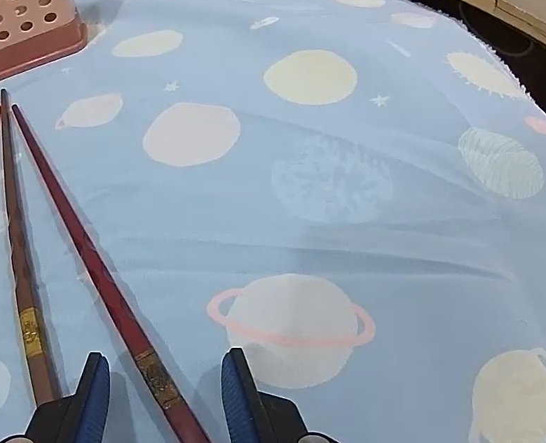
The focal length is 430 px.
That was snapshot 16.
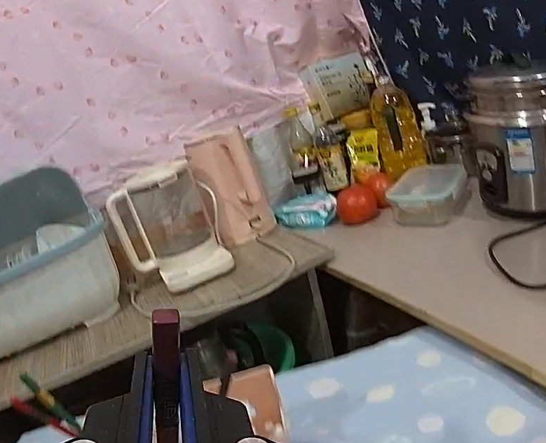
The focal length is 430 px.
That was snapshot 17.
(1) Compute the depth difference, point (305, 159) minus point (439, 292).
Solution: Point (305, 159) is 55.6 centimeters farther back.
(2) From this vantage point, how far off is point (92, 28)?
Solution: Around 87.9 centimeters.
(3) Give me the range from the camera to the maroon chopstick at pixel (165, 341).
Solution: Roughly 10.7 centimeters from the viewpoint.
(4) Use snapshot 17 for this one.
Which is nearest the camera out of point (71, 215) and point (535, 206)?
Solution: The nearer one is point (535, 206).
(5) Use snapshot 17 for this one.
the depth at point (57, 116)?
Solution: Approximately 88.0 centimeters.
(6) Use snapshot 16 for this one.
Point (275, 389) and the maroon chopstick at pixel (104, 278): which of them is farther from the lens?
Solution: My answer is the maroon chopstick at pixel (104, 278).
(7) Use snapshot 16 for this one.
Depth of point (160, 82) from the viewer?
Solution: Approximately 23.9 centimeters.
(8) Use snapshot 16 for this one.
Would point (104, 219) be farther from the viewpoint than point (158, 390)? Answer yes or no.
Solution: Yes
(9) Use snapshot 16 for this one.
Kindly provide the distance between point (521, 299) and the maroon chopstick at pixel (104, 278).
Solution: Roughly 15.5 centimeters in a straight line.
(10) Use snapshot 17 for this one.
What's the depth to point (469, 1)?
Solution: I'd estimate 87.4 centimeters.
